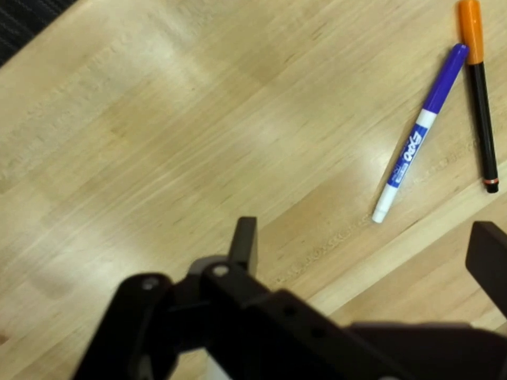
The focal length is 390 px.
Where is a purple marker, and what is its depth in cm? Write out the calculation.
Location: (419, 133)
Endpoints: (376, 222), (462, 43)
Apparent span = √((462 - 376)² + (222 - 43)²) = 199 px
True span ≈ 13.6 cm
Distance from the camera = focal length × true span / apparent span = 390 × 13.6 / 199 = 26.7 cm
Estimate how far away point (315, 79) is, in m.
0.252
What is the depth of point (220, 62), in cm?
23.9
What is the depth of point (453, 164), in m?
0.295
